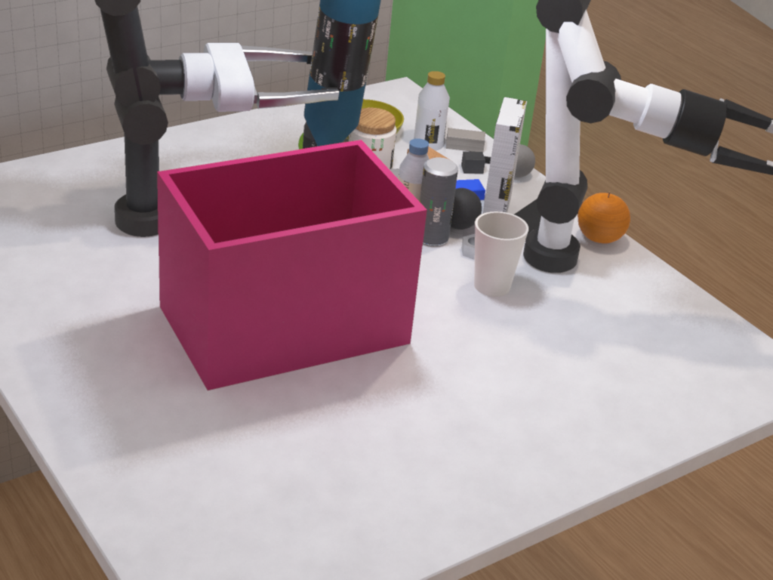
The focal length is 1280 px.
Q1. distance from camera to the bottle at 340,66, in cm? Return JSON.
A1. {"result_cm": 190}

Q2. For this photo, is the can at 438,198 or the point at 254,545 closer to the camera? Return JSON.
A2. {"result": "point at 254,545"}

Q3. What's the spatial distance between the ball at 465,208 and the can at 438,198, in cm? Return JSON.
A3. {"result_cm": 7}

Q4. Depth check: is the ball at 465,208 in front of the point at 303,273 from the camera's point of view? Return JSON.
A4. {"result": false}

